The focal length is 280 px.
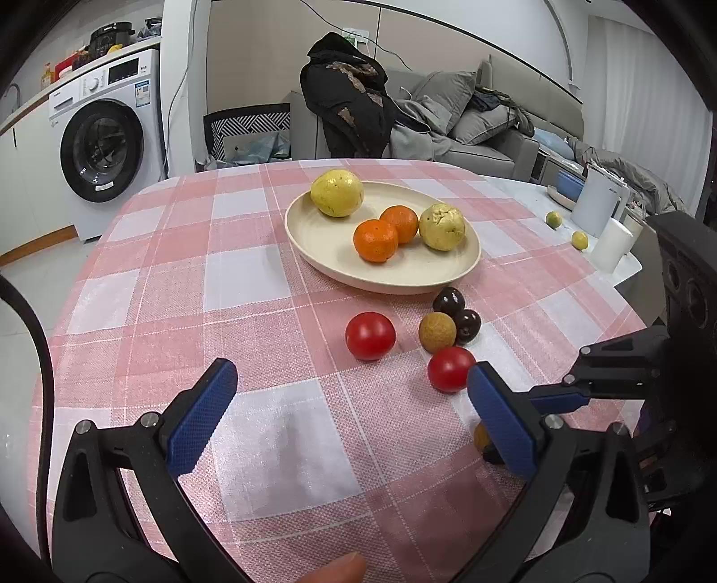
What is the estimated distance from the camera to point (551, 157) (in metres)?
0.953

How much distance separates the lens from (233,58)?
1.042 m

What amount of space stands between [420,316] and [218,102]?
165.5cm

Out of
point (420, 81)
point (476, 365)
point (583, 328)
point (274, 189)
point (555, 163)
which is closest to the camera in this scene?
point (476, 365)

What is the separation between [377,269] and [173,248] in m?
0.209

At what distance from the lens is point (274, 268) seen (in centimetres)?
23.4

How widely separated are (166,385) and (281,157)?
155.5 centimetres

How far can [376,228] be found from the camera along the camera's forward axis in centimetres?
23.3

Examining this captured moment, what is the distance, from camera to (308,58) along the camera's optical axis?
1187mm

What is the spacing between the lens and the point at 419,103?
1.139 metres

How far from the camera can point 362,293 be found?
22.2cm

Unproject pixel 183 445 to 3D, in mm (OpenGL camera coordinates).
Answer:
(-51, -50, -61)

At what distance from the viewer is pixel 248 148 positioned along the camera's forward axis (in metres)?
1.401

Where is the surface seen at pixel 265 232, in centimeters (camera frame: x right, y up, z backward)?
(-9.0, 5.1, -27.5)

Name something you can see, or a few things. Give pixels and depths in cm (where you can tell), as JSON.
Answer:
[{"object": "yellow fruit", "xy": [336, 192], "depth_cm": 26.6}, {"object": "yellow-green fruit", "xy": [442, 226], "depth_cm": 24.2}, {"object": "washing machine", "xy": [105, 150]}, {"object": "cream plate", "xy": [322, 244], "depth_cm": 26.1}]

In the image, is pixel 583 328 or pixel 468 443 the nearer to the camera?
pixel 468 443

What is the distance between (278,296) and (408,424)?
13.3 cm
